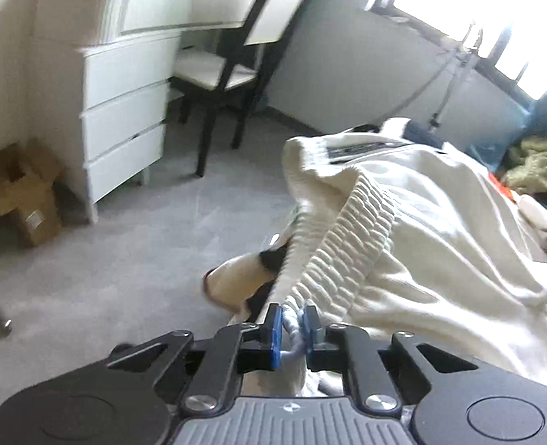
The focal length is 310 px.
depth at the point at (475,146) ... 1321 mm
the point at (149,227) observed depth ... 1091 mm
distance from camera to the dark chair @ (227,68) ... 1032 mm
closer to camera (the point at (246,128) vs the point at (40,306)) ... The point at (40,306)
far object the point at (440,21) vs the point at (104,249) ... The point at (440,21)
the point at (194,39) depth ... 1414 mm
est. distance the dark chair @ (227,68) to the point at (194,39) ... 624 mm
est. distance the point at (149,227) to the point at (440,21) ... 1858 mm
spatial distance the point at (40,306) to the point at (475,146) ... 1993 mm
